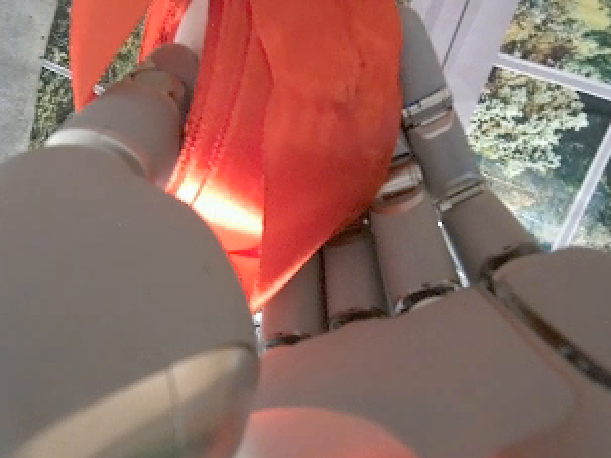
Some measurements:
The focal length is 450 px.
(1) Report the depth value at the ribbon seen at (x=281, y=71).
Solution: It's 9.6 cm away.
(2) does the spot at pixel (x=315, y=196) exceed 20 cm in distance from the camera
Solution: No
(3) Tell me the depth offset from the spot at pixel (x=513, y=247) to the spot at pixel (x=559, y=47).
Solution: Looks like 31.9 cm.
(4) From where this photo was taken, how far away is the spot at pixel (x=341, y=243)?
Solution: 12.2 cm from the camera.
(5) Is the spot at pixel (x=67, y=422) more in the foreground than the spot at pixel (x=216, y=25)?
Solution: Yes
(6) Say the depth of the spot at pixel (x=238, y=109).
Solution: It's roughly 9.4 cm from the lens.
(7) Calculate the distance from the ribbon seen at (x=281, y=71) to the spot at pixel (x=341, y=243).
Solution: It's about 4.6 cm.
